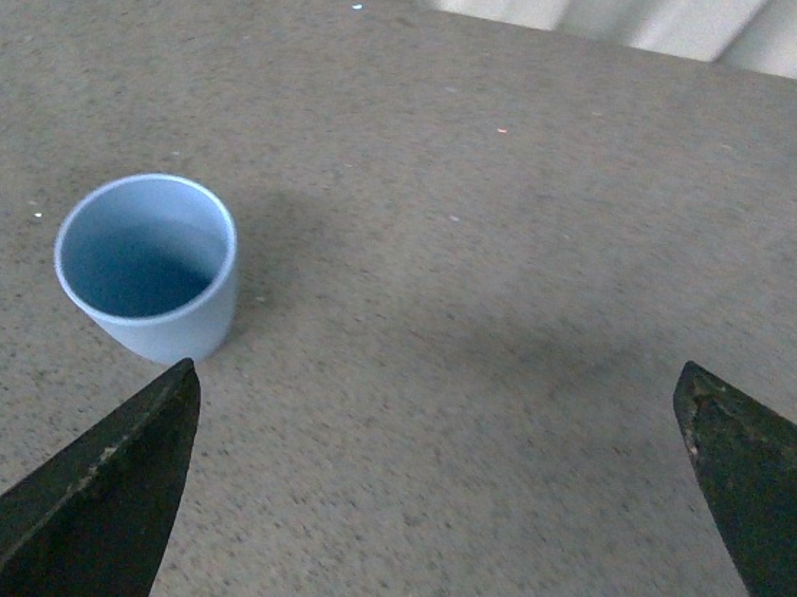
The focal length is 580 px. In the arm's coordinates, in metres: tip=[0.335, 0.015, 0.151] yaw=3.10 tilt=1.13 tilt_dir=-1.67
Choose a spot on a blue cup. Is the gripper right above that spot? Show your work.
Blue cup: pixel (145, 248)
Where the gripper would land: (333, 556)
Gap right in the image ≈ -0.113 m
Gap up in the image ≈ 0.136 m
Image right, in the arm's axes = (cos(yaw), sin(yaw)) = (cos(3.10), sin(3.10)) = (-0.999, 0.042)
Image up, in the arm's axes = (-sin(yaw), cos(yaw)) = (-0.042, -0.999)
Move = gap right × image right + gap up × image up = -0.113 × (-0.999, 0.042) + 0.136 × (-0.042, -0.999) = (0.107, -0.141) m
New position = tip + move = (0.335, 0.015) + (0.107, -0.141) = (0.442, -0.126) m
Length of the move = √(0.107² + (-0.141)²) = 0.177 m
Lined up (within 0.02 m)? 0.177 ≥ 0.02, so no
